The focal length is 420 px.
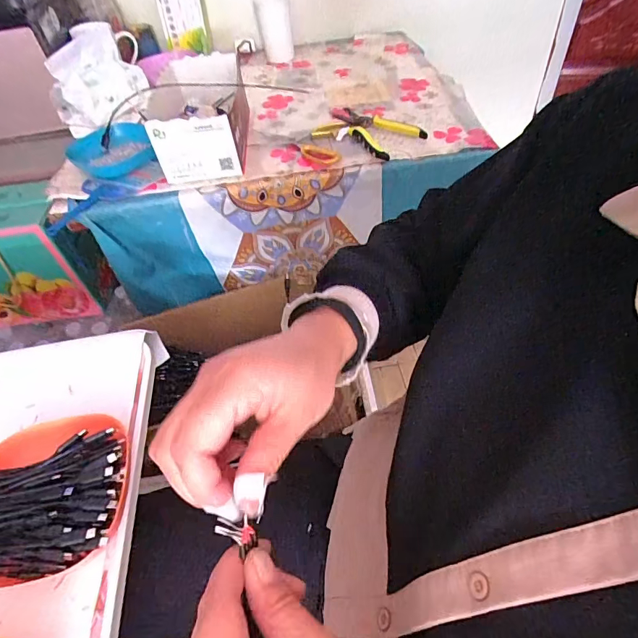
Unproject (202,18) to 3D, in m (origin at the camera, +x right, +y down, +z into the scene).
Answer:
(-0.256, -0.666, 0.961)

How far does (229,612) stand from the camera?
7.03 inches

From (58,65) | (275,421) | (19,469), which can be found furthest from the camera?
(58,65)

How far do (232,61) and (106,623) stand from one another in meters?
0.818

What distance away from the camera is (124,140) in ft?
2.449

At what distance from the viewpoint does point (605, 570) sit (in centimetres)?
17.0

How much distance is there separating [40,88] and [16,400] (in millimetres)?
572

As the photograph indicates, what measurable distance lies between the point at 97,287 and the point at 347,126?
1.954 ft

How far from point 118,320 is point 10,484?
63.7 cm

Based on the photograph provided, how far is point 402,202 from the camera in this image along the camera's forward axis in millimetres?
705

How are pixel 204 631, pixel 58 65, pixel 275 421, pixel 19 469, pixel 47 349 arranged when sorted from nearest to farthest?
pixel 204 631 → pixel 275 421 → pixel 19 469 → pixel 47 349 → pixel 58 65

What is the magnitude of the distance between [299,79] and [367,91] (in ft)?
0.590

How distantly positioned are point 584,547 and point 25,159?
103.9cm

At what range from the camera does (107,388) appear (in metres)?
0.456

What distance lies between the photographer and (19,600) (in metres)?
0.335

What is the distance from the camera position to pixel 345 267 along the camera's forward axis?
13.69 inches

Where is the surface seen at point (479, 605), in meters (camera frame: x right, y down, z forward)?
(0.079, 0.141, 0.198)

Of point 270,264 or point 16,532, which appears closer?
point 16,532

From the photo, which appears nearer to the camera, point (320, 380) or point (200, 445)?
point (200, 445)

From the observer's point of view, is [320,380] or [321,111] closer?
[320,380]

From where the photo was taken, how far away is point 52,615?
1.063 ft

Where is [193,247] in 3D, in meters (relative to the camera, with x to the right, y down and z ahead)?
(-0.216, -0.123, 0.740)

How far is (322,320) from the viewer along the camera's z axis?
0.287 metres
